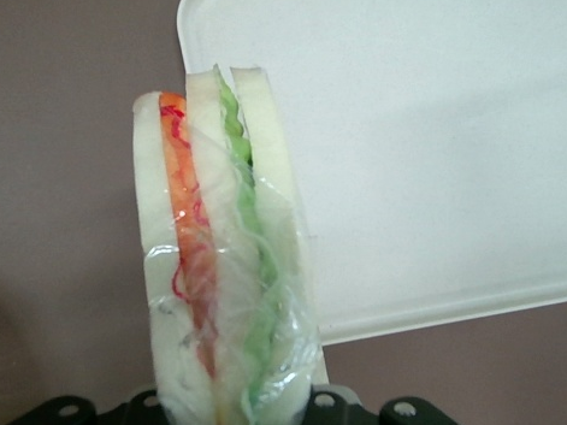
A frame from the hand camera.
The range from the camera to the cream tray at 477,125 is 328 millimetres.
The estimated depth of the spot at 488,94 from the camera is 325 millimetres.
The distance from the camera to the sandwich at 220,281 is 112 millimetres.
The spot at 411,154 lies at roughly 331 millimetres from the camera.
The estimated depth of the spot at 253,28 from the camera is 322 millimetres.
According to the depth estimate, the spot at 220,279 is 112 millimetres from the camera.
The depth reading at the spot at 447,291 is 342 millimetres.
